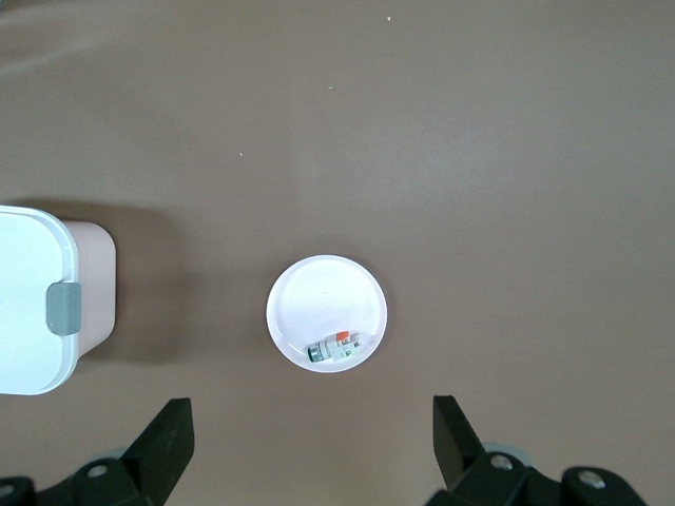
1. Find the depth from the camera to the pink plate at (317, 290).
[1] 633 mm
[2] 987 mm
1
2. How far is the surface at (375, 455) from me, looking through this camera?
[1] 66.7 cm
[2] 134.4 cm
1
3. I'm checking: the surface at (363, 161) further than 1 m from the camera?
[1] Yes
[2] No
2
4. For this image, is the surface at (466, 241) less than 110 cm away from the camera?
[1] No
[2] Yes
2
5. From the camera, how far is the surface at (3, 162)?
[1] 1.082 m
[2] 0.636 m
2
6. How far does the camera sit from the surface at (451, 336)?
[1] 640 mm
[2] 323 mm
1
